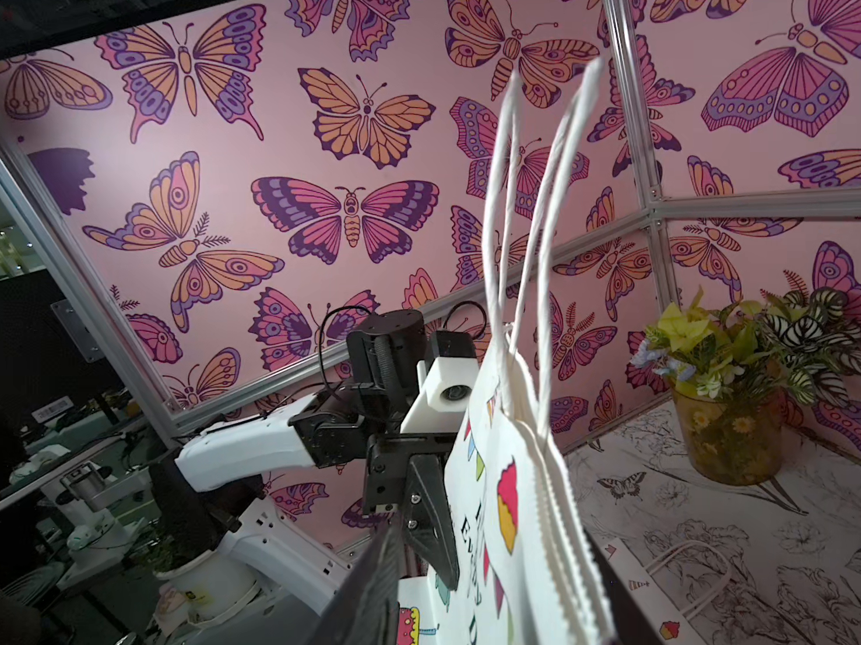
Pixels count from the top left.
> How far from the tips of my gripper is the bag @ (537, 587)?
2.0 cm.
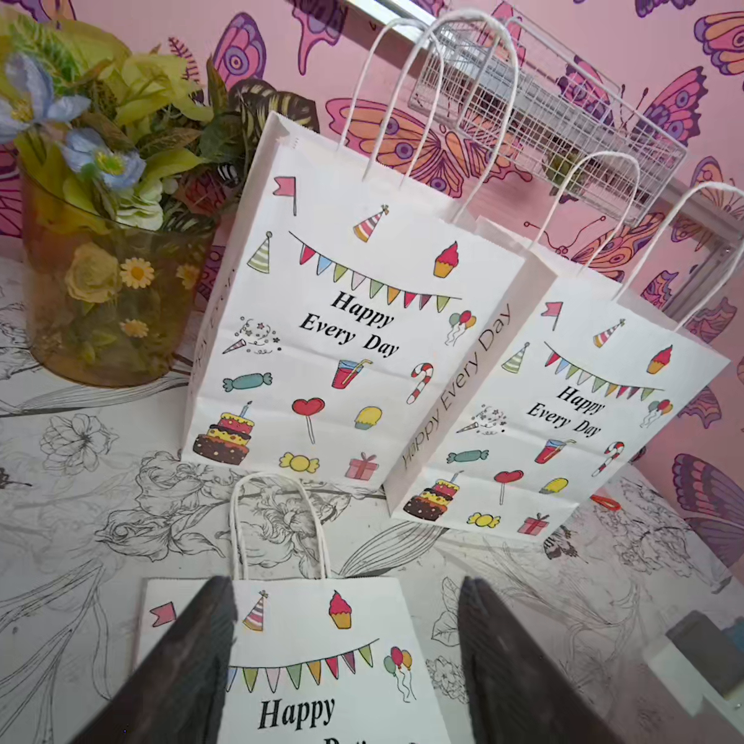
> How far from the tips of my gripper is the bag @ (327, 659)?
25.5 cm.
